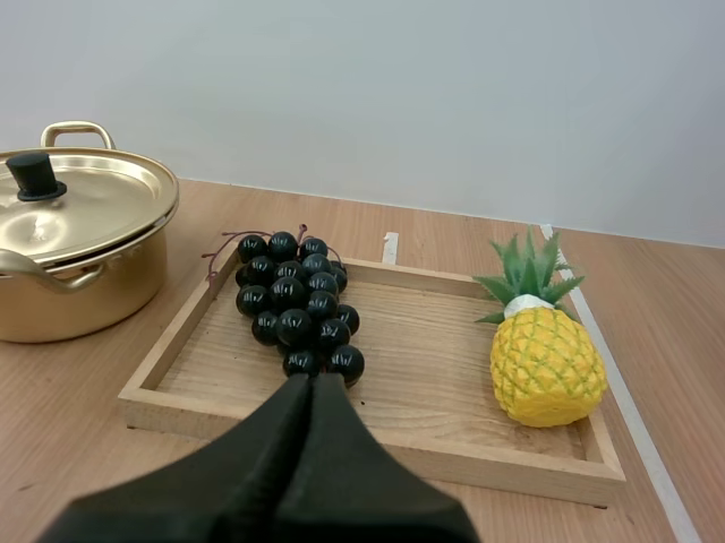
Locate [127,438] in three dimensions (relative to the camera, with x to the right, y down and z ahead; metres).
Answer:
(-0.128, 0.088, 0.234)

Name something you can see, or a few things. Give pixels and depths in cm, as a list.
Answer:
- shallow wooden tray (421, 457): 22.1 cm
- yellow toy pineapple (546, 364): 22.2 cm

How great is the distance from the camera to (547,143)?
1.391 feet

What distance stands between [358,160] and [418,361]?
0.817 feet

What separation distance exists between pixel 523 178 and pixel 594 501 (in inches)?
12.39

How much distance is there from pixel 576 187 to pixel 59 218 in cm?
44.5

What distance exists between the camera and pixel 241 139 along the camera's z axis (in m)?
0.458

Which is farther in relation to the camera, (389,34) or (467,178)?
(467,178)

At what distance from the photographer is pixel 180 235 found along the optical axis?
398 millimetres

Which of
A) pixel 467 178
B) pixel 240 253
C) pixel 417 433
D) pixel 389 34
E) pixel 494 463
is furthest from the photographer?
pixel 467 178

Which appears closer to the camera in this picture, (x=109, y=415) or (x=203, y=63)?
(x=109, y=415)

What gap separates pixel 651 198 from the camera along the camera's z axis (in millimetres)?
443

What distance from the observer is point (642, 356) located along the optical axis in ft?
1.047

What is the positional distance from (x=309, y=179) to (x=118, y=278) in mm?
247

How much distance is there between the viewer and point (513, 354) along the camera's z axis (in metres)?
0.235

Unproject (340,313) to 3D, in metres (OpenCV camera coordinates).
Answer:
(-0.015, 0.023, 0.268)

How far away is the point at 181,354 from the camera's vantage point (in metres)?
0.273

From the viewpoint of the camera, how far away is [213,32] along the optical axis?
1.309 feet
